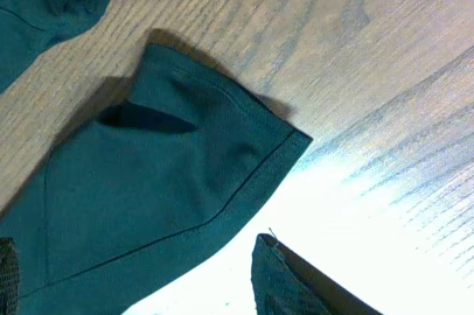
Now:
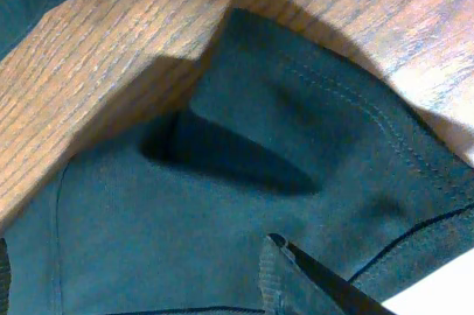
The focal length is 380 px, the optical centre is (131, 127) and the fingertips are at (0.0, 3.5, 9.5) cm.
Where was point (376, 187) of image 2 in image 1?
[236, 137]
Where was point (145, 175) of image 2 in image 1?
[104, 139]
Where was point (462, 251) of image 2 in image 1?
[288, 169]
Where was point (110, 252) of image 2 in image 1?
[82, 213]
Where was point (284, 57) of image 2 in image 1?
[175, 65]
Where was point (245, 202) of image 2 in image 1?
[163, 152]
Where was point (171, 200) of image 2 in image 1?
[121, 155]
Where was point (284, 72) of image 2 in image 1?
[175, 72]
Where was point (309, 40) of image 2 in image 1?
[191, 58]
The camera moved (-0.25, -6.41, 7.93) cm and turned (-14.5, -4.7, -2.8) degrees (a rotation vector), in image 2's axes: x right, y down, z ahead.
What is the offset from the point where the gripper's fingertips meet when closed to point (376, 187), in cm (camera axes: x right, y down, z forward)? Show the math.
In image 1: (236, 137)
Lens distortion: small
Without the rotation = (236, 137) rotated by (14.5, 4.7, 2.8) degrees = (275, 45)
Disparity in y = 45 − 187 = -142 px
Pixels from centre = 45 − 127 = -82 px
Depth = (focal length × move down − pixels from centre × move ahead) ÷ disparity = (380 × (-6.41) − (-82) × 7.93) ÷ (-142) = (-2435.8 − (-650.26)) ÷ (-142) = -1785.54 ÷ (-142) = 12.6 cm
Right of the camera = (x − centre x) × depth ÷ focal length = (376 − 131) × 12.6 ÷ 380 = 8.1 cm
Down from the camera = (y − centre y) × depth ÷ focal length = (187 − 127) × 12.6 ÷ 380 = 2.0 cm
From the fingertips = (right, down, depth) − fingertips = (8.1, 2.0, 12.6) − (0.0, 3.5, 9.5) = (8.1, -1.5, 3.1) cm
If I closed now, would that point be between the fingertips? no
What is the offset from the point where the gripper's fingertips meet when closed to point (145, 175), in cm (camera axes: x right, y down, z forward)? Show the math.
In image 1: (104, 139)
Lens distortion: small
Without the rotation = (104, 139) rotated by (14.5, 4.7, 2.8) degrees = (137, 41)
Disparity in y = 41 − 175 = -134 px
Pixels from centre = 41 − 127 = -86 px
Depth = (focal length × move down − pixels from centre × move ahead) ÷ disparity = (380 × (-6.41) − (-86) × 7.93) ÷ (-134) = (-2435.8 − (-681.98)) ÷ (-134) = -1753.82 ÷ (-134) = 13.1 cm
Right of the camera = (x − centre x) × depth ÷ focal length = (145 − 131) × 13.1 ÷ 380 = 0.5 cm
Down from the camera = (y − centre y) × depth ÷ focal length = (175 − 127) × 13.1 ÷ 380 = 1.7 cm
From the fingertips = (right, down, depth) − fingertips = (0.5, 1.7, 13.1) − (0.0, 3.5, 9.5) = (0.5, -1.8, 3.6) cm
If I closed now, would that point be between the fingertips? no
